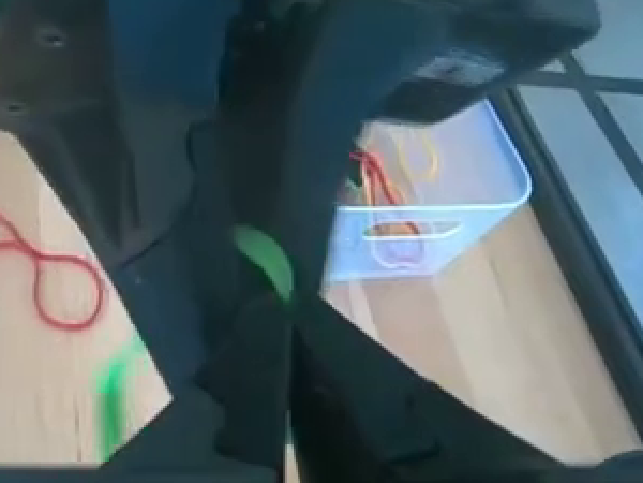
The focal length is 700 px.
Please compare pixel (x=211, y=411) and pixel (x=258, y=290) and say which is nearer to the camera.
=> Pixel (x=211, y=411)
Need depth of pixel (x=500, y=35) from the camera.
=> 15.5 centimeters
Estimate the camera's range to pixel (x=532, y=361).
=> 43.8 centimeters
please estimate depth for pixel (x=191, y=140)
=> 10.9 centimeters
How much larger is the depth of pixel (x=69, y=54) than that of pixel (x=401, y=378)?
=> 2.9 centimeters
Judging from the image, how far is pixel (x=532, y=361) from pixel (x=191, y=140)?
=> 36.9 centimeters
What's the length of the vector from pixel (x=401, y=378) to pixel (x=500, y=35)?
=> 10.0 centimeters
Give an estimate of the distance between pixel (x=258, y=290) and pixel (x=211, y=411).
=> 4.7 centimeters
